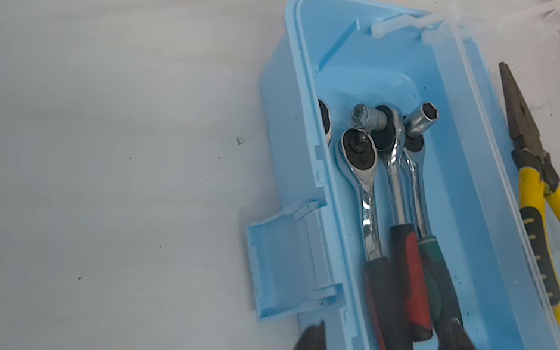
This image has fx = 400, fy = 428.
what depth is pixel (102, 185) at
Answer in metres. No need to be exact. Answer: 0.23 m
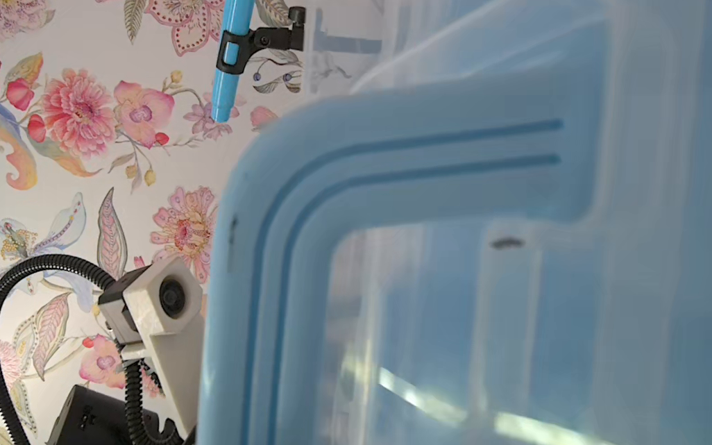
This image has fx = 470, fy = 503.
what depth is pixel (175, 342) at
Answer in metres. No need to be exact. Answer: 0.24 m
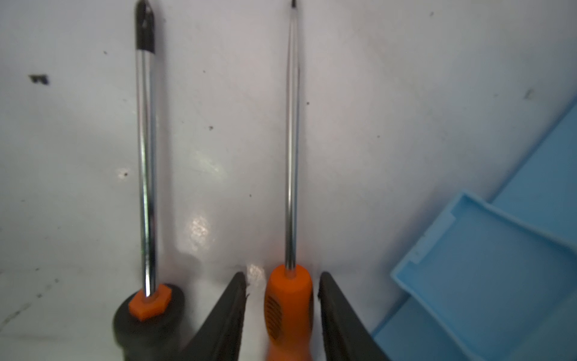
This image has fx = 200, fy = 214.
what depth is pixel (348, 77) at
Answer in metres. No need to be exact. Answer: 0.08 m
